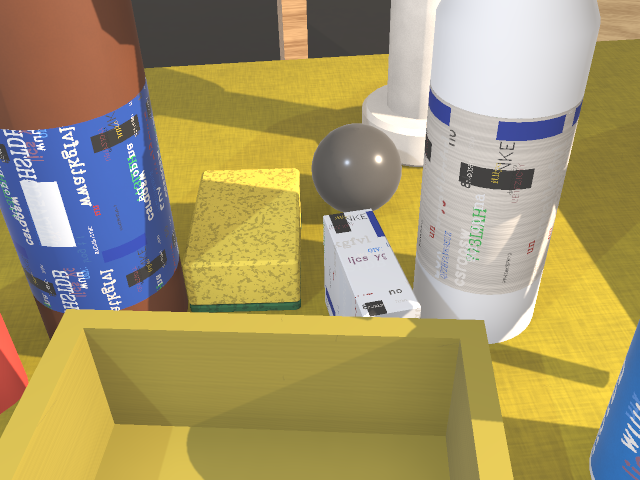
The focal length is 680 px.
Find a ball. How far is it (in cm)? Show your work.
Position in the image: (356, 168)
Opposite edges: (312, 170), (401, 164)
Size in pixels = √((401 − 312)² + (170 − 164)²) = 89 px
Real size ≈ 6.4 cm
Depth = focal length × real size / size in pixels = 680 × 6.4 / 89 = 48.9 cm
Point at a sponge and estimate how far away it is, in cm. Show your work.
Position in the image: (245, 242)
Opposite edges: (187, 240), (300, 240)
Size in pixels = 300 − 187 = 113 px
Real size ≈ 7.1 cm
Depth = focal length × real size / size in pixels = 680 × 7.1 / 113 = 42.7 cm
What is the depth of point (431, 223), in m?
0.379
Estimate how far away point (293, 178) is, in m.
0.483
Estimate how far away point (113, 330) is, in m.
0.320
